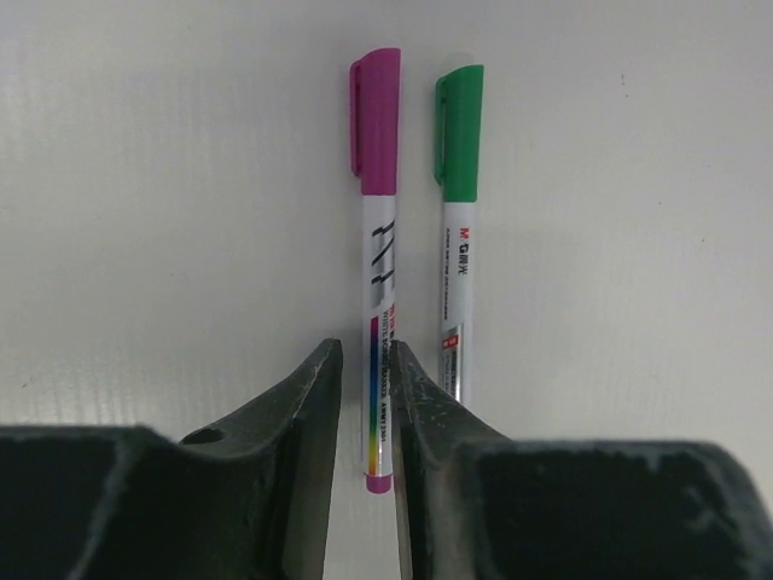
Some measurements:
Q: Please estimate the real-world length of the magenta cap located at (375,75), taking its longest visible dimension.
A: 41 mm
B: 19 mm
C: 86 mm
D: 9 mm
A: A: 41 mm
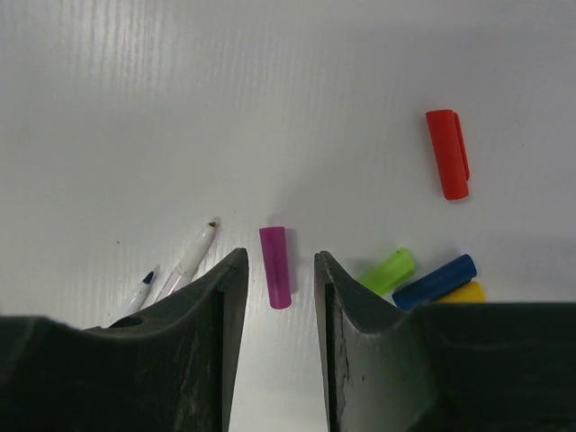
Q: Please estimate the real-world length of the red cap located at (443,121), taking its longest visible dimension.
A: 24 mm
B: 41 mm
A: B: 41 mm
